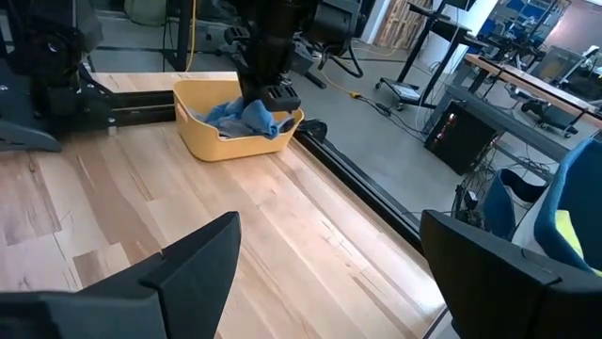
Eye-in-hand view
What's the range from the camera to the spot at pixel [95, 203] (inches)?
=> About 14.7 inches.
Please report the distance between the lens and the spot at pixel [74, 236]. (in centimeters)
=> About 33.4 centimeters.
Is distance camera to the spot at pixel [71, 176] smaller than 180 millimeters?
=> No.
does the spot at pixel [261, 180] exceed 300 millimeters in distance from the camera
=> Yes.
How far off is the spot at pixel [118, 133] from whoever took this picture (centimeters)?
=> About 48.2 centimeters.
